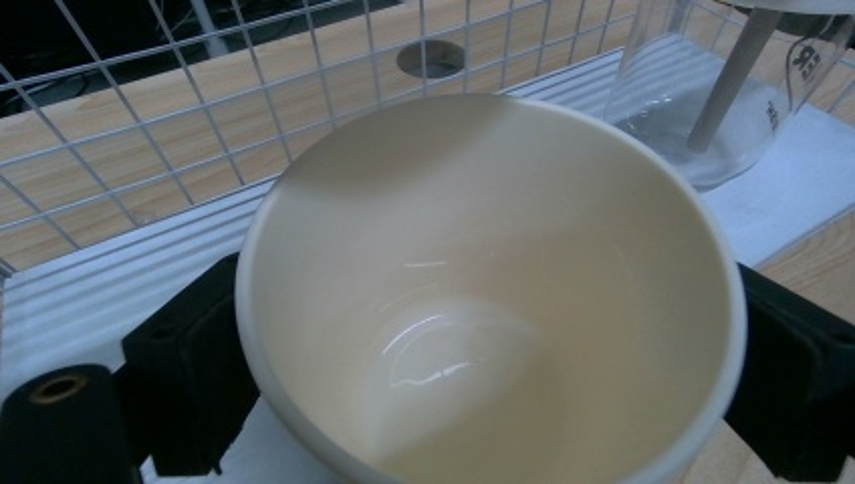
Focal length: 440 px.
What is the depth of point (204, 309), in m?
0.07
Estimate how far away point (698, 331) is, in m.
0.07
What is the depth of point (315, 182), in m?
0.09
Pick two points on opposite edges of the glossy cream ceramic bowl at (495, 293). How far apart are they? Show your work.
Actual size ~ 8.0 cm
Edges: (236, 289), (741, 289)
Size in the image = 741 - 236 = 505 px
